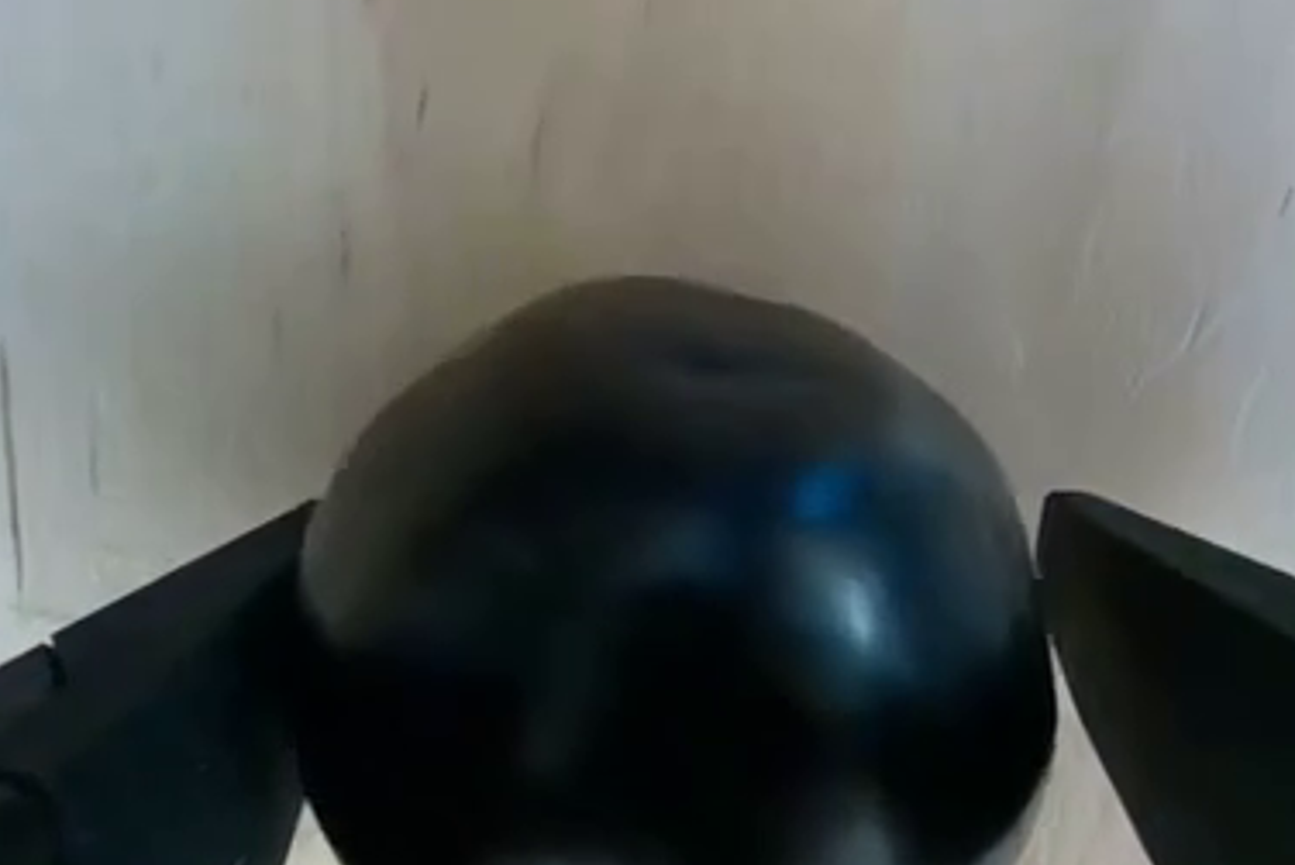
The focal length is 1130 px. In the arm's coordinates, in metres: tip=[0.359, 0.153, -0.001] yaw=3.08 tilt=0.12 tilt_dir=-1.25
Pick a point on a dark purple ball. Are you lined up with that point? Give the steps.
Dark purple ball: pixel (676, 646)
Where the gripper would land: (723, 557)
Error right in the picture ~ -0.005 m
Error up in the picture ~ 0.011 m (measured parallel to the ground, though from here the point appears below the landing spot)
Picture right, in the arm's axes = (cos(yaw), sin(yaw)) = (cos(3.08), sin(3.08)) = (-0.998, 0.062)
Picture up, in the arm's axes = (-sin(yaw), cos(yaw)) = (-0.062, -0.998)
Move = error right * picture right + error up * picture up = -0.005 * (-0.998, 0.062) + 0.011 * (-0.062, -0.998) = (0.004, -0.011) m
Target = tip + move = (0.359, 0.153) + (0.004, -0.011) = (0.363, 0.142) m
Distance to move = sqrt(0.004**2 + (-0.011)**2) = 0.012 m
Lined up (within 0.02 m)? 0.012 < 0.02, so yes
